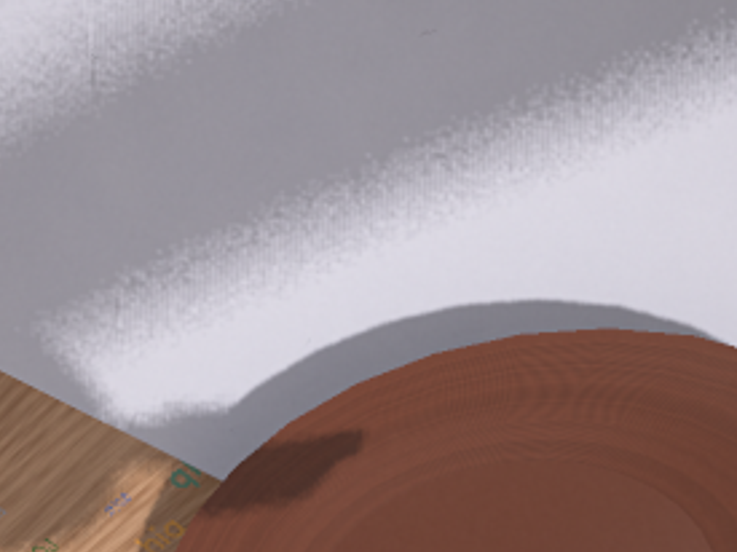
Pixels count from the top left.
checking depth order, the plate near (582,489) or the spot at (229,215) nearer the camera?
the spot at (229,215)
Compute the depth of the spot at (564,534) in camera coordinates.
23.6 centimetres
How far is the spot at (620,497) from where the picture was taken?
23.3 centimetres
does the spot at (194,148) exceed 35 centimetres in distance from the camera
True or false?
false
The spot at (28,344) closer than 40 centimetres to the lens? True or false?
true
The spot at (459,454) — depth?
21.7 centimetres
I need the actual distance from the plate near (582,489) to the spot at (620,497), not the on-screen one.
1.3 centimetres
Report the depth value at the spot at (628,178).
20.2 centimetres
